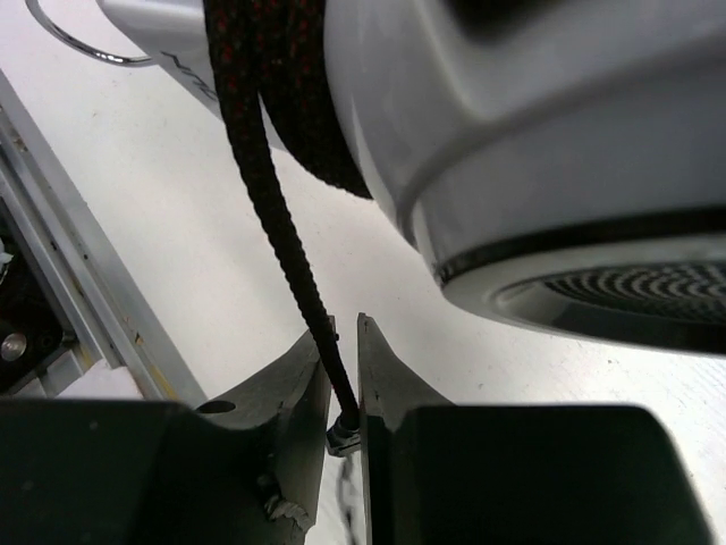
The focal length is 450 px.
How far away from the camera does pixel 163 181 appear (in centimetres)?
34.0

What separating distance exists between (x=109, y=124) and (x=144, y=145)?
4.5 cm

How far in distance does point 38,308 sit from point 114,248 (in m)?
0.068

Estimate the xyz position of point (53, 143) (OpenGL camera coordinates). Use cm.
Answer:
(-26.3, 11.5, -37.3)

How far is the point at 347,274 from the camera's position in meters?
0.289

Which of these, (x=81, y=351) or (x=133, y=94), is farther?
(x=133, y=94)

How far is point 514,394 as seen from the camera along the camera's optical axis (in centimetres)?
25.0

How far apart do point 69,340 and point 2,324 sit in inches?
2.11

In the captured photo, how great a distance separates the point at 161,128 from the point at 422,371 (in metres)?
0.280

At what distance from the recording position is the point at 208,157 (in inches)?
13.32

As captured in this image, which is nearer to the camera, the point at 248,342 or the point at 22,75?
the point at 248,342

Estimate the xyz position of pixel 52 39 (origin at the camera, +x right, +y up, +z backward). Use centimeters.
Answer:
(-29.1, 22.5, -41.2)

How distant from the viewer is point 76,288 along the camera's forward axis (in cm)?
33.3

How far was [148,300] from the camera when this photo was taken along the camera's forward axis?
31.2 cm

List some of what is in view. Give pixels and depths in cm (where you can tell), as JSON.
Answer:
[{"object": "metal rail", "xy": [57, 261], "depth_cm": 34.2}, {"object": "white earcup", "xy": [511, 136]}, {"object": "braided black cable", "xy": [272, 193]}]

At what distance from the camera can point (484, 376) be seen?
0.839 feet

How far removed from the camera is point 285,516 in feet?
0.230

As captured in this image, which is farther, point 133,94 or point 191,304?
point 133,94
